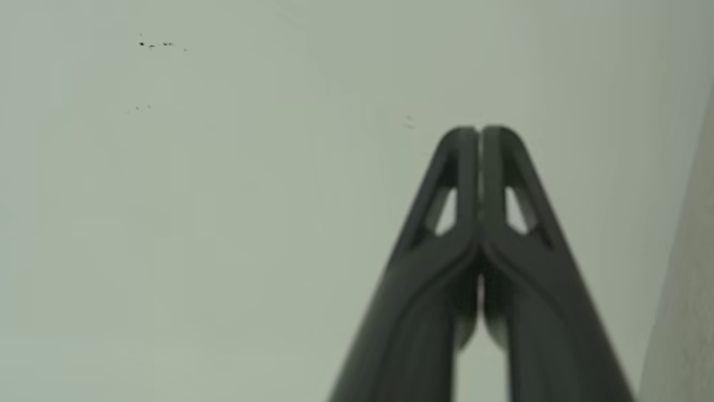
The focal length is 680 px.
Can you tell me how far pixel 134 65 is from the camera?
2.375ft

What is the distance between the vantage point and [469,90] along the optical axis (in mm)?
667

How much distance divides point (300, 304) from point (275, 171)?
0.769 feet

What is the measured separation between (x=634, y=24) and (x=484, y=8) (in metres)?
0.142

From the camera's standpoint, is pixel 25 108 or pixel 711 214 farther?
pixel 25 108

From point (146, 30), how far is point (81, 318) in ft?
1.685

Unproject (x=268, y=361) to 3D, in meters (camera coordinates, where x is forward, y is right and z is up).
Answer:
(1.050, -0.122, -0.228)

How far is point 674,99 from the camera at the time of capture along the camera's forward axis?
2.062 feet

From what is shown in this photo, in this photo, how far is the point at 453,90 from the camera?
671 millimetres

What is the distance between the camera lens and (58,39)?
0.715 meters

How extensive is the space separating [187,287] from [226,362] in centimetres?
16.5

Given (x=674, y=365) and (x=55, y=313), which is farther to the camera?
(x=55, y=313)

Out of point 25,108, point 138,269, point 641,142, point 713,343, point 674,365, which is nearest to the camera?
point 713,343

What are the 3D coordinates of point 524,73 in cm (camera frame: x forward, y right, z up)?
(64.2, 16.5, 12.6)

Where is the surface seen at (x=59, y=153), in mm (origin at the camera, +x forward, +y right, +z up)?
(826, -333, 58)

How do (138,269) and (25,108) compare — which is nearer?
(25,108)

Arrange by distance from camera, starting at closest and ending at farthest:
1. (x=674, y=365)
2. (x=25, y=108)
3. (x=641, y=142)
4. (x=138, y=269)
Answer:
1. (x=674, y=365)
2. (x=641, y=142)
3. (x=25, y=108)
4. (x=138, y=269)

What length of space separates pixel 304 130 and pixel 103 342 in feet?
1.731

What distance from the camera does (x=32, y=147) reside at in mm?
827

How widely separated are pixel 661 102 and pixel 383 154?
302 mm

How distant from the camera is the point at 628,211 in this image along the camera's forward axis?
74.3 cm

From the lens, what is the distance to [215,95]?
28.83 inches

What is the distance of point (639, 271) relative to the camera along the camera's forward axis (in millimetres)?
808
